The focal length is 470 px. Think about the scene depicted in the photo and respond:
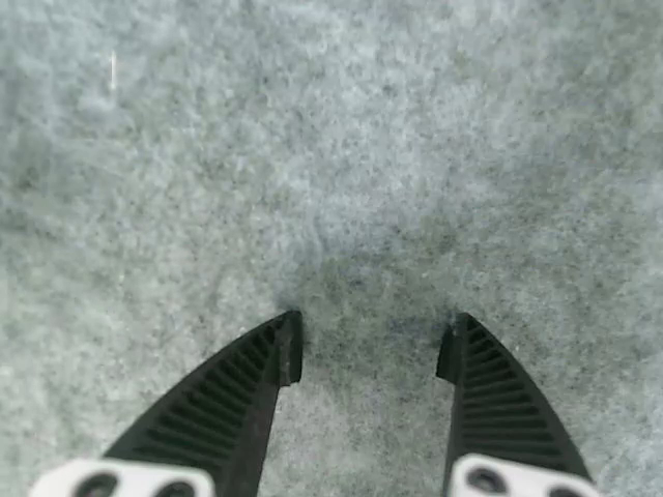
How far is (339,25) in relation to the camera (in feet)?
0.338

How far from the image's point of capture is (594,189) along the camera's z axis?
11.7 cm

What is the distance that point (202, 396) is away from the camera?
0.291ft

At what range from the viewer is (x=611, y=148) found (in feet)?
0.378

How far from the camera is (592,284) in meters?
0.123

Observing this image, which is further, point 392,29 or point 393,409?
point 393,409

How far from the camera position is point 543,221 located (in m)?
0.118

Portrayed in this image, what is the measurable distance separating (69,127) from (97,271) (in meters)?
0.033

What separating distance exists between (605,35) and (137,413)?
0.148 m

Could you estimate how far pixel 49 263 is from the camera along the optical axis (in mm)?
110

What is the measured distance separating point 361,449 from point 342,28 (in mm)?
108

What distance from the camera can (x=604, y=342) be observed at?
0.418 ft

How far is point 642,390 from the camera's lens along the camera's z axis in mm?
132

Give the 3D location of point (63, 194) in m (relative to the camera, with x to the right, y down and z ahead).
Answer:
(-0.063, -0.012, 0.107)

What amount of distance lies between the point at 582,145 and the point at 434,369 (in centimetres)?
6.8

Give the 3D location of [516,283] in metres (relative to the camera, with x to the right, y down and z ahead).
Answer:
(0.045, 0.009, 0.122)

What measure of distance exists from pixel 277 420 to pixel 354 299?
0.040 metres

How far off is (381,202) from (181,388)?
0.061 m

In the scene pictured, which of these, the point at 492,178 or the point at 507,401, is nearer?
the point at 507,401

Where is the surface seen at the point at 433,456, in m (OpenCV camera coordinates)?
(0.026, 0.059, 0.133)
